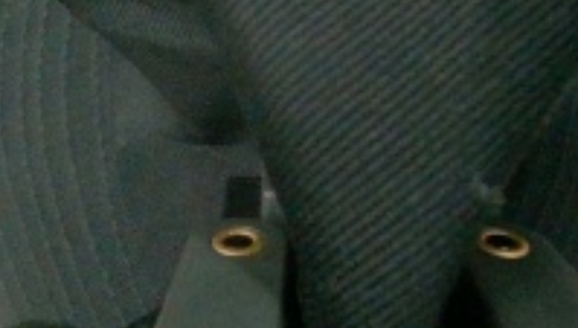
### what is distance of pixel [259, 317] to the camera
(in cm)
~6.6 cm

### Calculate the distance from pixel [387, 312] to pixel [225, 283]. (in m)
~0.019 m

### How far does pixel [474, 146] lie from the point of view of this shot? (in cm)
~6.1 cm

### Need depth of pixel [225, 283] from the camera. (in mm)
~72 mm

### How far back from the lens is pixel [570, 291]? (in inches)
~2.8 in

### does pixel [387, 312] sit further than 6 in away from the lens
No

